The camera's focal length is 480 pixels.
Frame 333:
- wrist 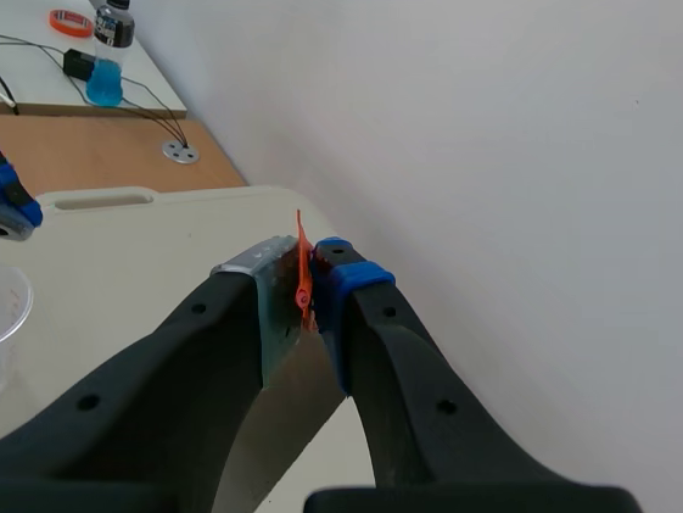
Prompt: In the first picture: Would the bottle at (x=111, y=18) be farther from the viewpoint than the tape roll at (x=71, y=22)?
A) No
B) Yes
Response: A

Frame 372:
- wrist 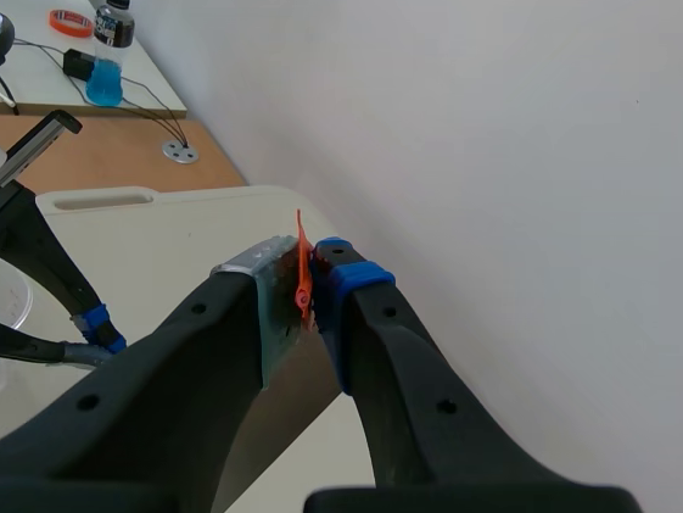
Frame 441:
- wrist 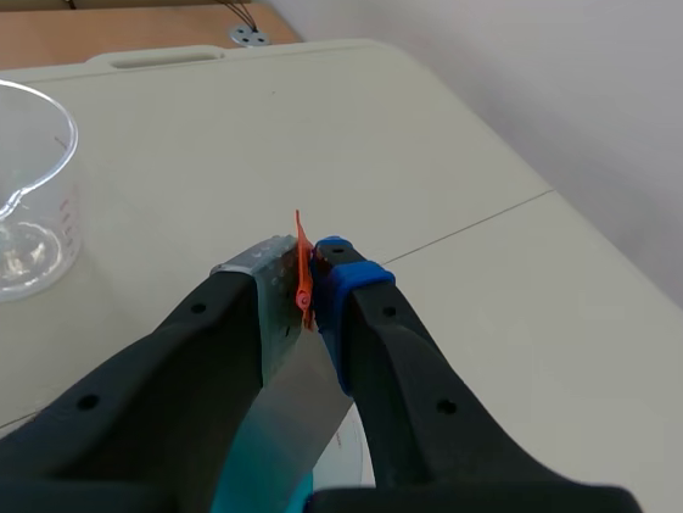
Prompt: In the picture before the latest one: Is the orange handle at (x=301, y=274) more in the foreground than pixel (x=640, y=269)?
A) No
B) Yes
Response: B

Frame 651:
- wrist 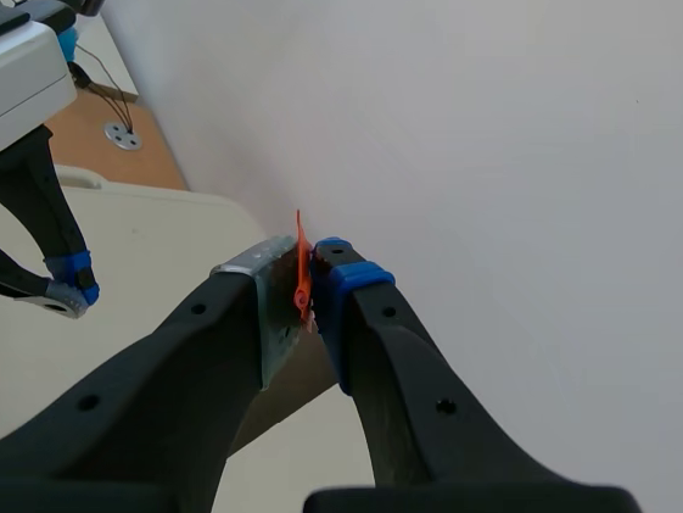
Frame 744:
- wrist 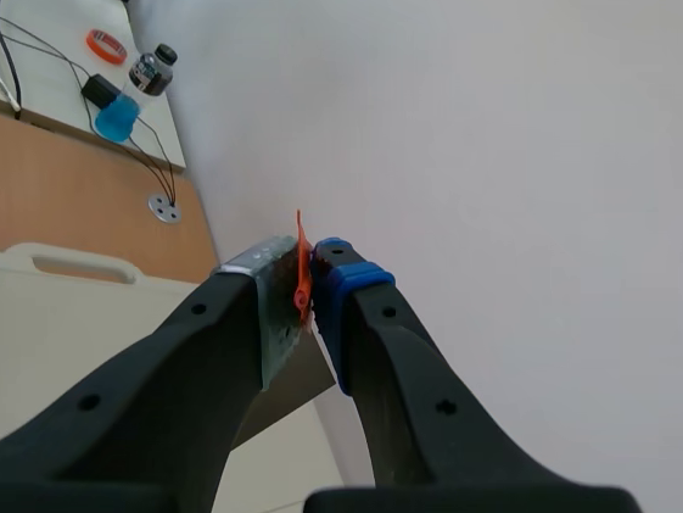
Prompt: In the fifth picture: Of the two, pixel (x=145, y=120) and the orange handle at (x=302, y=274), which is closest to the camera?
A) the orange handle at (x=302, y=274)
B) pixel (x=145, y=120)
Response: A

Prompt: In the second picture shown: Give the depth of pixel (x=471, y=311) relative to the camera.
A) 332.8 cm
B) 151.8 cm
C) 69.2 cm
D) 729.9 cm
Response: C

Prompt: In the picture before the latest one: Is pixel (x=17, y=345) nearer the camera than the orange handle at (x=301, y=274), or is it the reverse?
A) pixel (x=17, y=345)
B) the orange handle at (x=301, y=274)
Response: B

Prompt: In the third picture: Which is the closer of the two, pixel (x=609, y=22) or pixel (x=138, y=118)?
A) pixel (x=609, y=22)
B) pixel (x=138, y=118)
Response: B

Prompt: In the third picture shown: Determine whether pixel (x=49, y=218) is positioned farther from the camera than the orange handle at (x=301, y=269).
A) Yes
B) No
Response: A

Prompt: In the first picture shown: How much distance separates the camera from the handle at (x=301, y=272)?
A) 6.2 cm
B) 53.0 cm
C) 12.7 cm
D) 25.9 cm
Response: C

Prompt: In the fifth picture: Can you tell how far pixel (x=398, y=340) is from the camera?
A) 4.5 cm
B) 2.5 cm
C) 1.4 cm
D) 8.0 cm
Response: D

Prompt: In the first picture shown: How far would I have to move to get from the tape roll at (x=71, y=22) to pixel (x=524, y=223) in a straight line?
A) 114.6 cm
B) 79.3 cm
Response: A

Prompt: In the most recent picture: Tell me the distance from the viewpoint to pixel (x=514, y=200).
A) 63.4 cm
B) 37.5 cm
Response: A

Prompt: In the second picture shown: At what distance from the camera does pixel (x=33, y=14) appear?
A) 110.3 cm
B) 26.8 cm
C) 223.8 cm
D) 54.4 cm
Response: A

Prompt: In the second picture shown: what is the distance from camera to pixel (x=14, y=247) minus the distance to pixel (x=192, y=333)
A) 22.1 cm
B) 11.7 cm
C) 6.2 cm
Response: B

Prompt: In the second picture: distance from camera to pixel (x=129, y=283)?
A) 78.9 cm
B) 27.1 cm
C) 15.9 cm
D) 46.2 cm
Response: D

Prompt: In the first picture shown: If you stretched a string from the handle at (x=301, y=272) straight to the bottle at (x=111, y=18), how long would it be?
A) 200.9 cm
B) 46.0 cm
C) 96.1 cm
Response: C

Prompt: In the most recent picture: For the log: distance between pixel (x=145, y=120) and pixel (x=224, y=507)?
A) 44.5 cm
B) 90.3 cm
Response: B

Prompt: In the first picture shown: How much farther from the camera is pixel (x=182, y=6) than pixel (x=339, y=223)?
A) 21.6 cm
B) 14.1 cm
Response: A

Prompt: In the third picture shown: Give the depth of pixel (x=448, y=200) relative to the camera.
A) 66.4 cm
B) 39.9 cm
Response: B

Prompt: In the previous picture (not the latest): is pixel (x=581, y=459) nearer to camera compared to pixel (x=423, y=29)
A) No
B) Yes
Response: B

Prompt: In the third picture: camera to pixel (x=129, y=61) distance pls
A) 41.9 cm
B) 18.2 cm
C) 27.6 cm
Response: A

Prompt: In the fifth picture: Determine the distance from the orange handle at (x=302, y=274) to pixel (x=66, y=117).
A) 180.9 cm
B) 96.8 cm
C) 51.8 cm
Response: B

